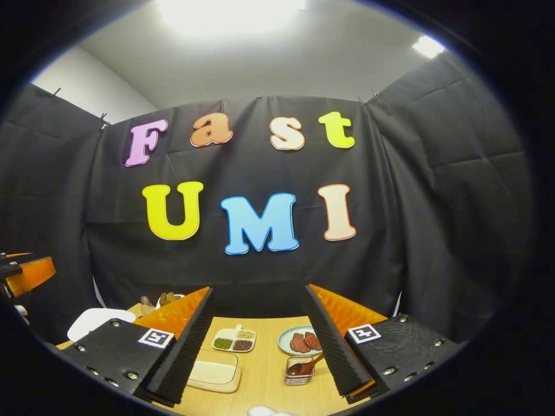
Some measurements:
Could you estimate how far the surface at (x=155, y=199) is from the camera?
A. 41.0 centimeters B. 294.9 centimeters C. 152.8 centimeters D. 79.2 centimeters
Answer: D
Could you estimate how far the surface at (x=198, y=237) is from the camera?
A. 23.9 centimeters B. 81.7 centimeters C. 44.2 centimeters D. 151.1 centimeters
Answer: B
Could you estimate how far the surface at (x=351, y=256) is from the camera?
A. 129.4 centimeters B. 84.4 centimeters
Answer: B
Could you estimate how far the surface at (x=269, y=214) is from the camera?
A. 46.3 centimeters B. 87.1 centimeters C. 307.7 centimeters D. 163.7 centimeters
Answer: B
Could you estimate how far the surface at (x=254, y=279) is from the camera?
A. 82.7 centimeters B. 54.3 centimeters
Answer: A
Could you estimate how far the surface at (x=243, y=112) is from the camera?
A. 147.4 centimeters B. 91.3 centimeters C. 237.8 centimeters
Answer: B
